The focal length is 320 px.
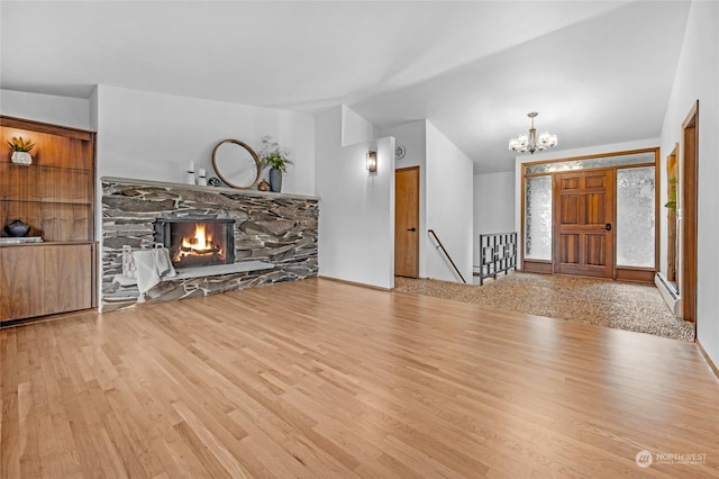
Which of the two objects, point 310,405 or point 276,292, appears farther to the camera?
point 276,292

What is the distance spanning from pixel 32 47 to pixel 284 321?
140 inches

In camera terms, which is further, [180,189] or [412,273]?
[412,273]

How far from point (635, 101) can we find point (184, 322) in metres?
6.67

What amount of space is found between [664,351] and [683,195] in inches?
70.9

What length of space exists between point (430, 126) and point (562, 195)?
10.1 ft

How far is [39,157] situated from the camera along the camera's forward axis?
357cm

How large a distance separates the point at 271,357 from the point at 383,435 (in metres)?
1.21

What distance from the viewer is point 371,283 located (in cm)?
510

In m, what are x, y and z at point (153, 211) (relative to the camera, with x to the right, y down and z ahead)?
(-2.63, -0.35, 4.02)

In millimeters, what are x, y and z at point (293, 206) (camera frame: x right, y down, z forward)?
(-1147, -579, 5500)

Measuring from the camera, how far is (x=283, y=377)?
2.10m

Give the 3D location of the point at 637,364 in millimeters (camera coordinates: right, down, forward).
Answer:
(2017, 909, 2285)

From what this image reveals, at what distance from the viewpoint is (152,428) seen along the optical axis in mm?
1563

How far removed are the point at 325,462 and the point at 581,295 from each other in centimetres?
464

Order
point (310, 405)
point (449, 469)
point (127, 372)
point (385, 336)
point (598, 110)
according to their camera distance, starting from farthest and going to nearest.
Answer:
point (598, 110)
point (385, 336)
point (127, 372)
point (310, 405)
point (449, 469)

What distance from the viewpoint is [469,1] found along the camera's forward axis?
2.95 m

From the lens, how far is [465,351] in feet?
8.30

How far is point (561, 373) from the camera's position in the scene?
2.14 m

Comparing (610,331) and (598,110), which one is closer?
(610,331)

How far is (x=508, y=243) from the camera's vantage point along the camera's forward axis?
6.65 meters

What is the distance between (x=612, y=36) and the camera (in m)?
3.52

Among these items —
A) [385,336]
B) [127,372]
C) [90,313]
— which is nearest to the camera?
[127,372]
